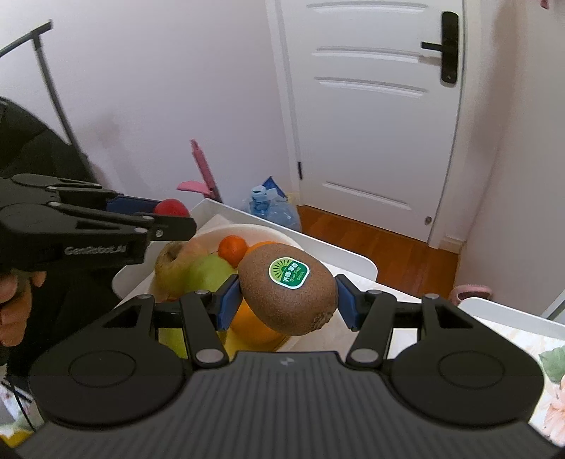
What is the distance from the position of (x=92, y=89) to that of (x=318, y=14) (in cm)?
88.0

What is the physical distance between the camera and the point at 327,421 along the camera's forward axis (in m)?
0.036

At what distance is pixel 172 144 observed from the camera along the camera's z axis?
2.629 ft

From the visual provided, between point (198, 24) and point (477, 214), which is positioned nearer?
point (198, 24)

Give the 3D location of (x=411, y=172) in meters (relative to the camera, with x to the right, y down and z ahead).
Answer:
(0.558, -0.199, 1.063)

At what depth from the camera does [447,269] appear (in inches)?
43.42

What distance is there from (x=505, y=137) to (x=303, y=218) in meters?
1.130

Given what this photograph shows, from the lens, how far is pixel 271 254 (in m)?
0.129

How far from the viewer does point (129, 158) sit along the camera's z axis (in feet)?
2.221

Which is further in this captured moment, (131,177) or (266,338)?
(131,177)

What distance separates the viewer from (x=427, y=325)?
6.6 centimetres

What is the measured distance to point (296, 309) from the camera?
4.35 inches

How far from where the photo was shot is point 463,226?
1058 millimetres

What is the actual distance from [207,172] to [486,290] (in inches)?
27.46

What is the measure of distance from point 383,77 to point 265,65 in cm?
52.1

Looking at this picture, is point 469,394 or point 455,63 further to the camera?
point 455,63

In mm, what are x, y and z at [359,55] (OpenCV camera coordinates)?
(291, -640, 871)

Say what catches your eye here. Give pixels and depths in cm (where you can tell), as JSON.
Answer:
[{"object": "yellowish apple", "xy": [177, 261], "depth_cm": 25.8}, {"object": "red fruit", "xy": [173, 208], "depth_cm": 18.4}, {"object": "brown kiwi", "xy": [288, 290], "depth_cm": 11.3}, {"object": "floral cloth", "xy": [554, 367]}]
